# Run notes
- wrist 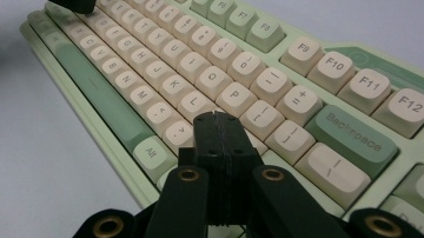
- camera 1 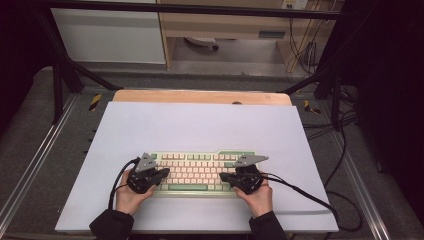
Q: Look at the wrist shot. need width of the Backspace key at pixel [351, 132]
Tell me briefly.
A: I'd say 17 mm.
